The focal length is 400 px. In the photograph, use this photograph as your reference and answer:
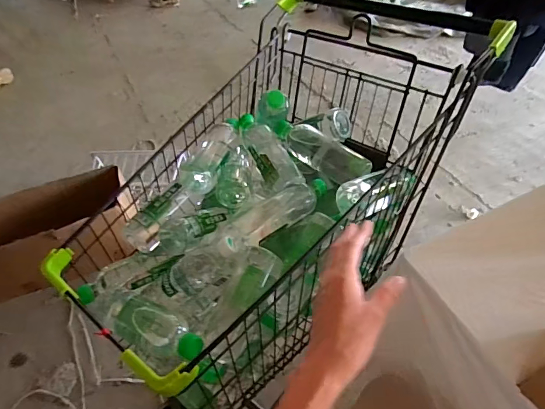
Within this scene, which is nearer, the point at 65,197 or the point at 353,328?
the point at 353,328

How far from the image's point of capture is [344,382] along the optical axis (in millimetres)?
343

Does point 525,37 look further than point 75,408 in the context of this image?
Yes

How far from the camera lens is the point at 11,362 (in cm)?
127.9

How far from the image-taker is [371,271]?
2.672 feet

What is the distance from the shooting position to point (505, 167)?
177.3 cm

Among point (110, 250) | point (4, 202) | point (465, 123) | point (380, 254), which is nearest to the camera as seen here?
point (110, 250)

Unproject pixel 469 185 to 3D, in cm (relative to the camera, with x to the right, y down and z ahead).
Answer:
(83.0, -7.9, 169.3)

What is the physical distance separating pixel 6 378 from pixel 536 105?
258.3 cm

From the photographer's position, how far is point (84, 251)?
0.644 meters

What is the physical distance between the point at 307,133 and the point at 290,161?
0.064 meters

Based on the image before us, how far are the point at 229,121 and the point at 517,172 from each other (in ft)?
4.852

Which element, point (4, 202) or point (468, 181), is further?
point (468, 181)

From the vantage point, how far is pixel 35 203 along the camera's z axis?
138.3cm

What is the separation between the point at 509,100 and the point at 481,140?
0.440 metres

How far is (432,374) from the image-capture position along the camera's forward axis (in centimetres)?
62.5

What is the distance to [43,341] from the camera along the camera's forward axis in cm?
134.4

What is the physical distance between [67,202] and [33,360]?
0.549 metres

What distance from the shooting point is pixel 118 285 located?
0.723 m

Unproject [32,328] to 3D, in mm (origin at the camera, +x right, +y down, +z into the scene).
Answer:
(-822, 426, 1353)

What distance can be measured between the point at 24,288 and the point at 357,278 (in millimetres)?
1474

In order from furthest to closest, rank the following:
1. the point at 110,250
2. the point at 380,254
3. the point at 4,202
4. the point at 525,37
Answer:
1. the point at 525,37
2. the point at 4,202
3. the point at 380,254
4. the point at 110,250

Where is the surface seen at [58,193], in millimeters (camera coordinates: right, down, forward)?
(-776, -38, 1432)
